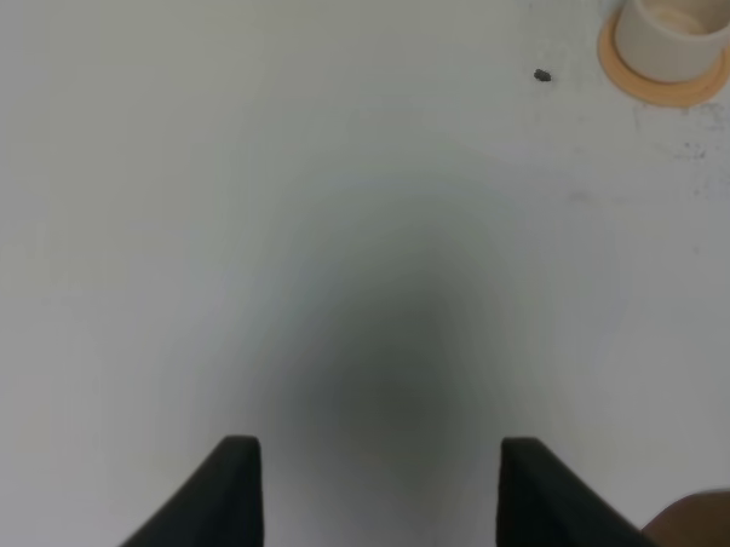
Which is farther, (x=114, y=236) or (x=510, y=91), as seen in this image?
(x=510, y=91)

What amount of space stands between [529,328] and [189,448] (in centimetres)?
14.8

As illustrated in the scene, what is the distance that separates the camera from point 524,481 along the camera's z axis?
10.5cm

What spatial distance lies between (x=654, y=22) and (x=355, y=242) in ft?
0.544

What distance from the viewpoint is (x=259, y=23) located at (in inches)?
15.07

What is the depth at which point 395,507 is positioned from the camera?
281mm

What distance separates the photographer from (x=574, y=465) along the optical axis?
0.939 feet

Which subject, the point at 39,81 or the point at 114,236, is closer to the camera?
the point at 114,236

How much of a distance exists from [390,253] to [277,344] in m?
0.065

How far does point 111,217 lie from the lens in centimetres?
33.7

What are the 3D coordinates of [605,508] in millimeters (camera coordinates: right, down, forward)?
(30, 30, 93)

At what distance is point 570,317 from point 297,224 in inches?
5.01

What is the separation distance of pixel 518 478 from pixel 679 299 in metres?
0.238

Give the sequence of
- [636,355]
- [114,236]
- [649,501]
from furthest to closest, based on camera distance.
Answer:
1. [114,236]
2. [636,355]
3. [649,501]

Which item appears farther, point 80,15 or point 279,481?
point 80,15

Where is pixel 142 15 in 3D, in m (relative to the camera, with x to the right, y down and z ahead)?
(-0.116, -0.134, 0.387)

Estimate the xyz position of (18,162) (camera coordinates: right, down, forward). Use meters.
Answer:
(-0.163, -0.052, 0.351)

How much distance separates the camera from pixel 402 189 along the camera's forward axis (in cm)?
34.2

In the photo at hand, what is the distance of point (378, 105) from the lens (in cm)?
36.2

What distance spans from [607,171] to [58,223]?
0.253 meters

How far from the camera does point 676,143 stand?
0.351m

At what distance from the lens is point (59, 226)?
1.102 ft

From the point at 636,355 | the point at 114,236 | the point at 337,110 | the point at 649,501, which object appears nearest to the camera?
the point at 649,501
